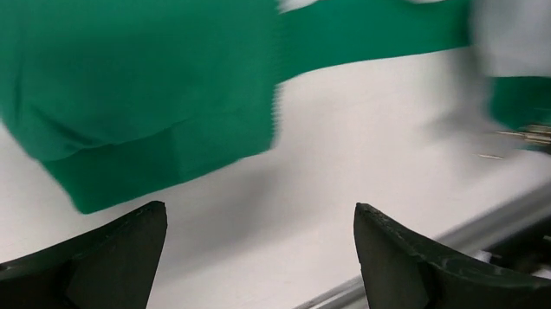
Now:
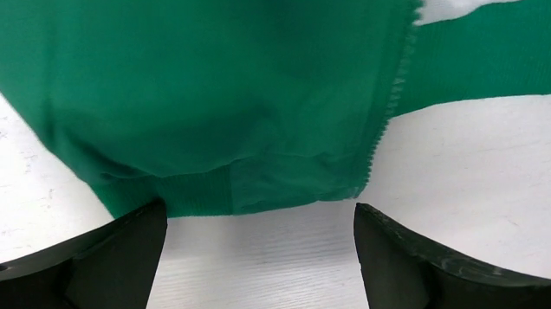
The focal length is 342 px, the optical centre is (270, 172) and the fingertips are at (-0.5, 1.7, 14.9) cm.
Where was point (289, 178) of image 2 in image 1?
[219, 137]
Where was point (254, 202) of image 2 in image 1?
[196, 165]
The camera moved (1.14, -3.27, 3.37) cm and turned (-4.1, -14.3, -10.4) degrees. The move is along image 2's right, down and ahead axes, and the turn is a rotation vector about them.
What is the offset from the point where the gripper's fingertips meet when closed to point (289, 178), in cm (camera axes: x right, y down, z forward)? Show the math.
In image 1: (219, 137)
Lens distortion: small
Corrected for the turn = (219, 137) rotated by (4.1, 14.3, 10.4) degrees = (314, 111)
Shift in y = 111 - 178 = -67 px
Pixels from centre = 111 - 172 = -61 px
Depth = (focal length * move down - pixels from centre * move ahead) / shift = (342 * (-3.27) - (-61) * 3.37) / (-67) = (-1118.34 - (-205.57)) / (-67) = -912.77 / (-67) = 13.6 cm
Right of the camera = (x - centre x) * depth / focal length = (289 - 270) * 13.6 / 342 = 0.8 cm
Down from the camera = (y - centre y) * depth / focal length = (178 - 172) * 13.6 / 342 = 0.2 cm
Offset = (right, down, depth) - fingertips = (0.8, 0.2, 13.6) - (-0.5, 1.7, 14.9) = (1.3, -1.5, -1.3) cm
Would closing now pinch that exact spot? no
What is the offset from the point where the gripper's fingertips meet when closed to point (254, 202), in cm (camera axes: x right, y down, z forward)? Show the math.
In image 1: (196, 165)
Lens distortion: small
Corrected for the turn = (196, 165) rotated by (4.1, 14.3, 10.4) degrees = (287, 135)
Shift in y = 135 - 202 = -67 px
Pixels from centre = 135 - 172 = -37 px
Depth = (focal length * move down - pixels from centre * move ahead) / shift = (342 * (-3.27) - (-37) * 3.37) / (-67) = (-1118.34 - (-124.69)) / (-67) = -993.65 / (-67) = 14.8 cm
Right of the camera = (x - centre x) * depth / focal length = (254 - 270) * 14.8 / 342 = -0.7 cm
Down from the camera = (y - centre y) * depth / focal length = (202 - 172) * 14.8 / 342 = 1.3 cm
Offset = (right, down, depth) - fingertips = (-0.7, 1.3, 14.8) - (-0.5, 1.7, 14.9) = (-0.2, -0.4, -0.1) cm
Would closing now pinch that exact spot? yes
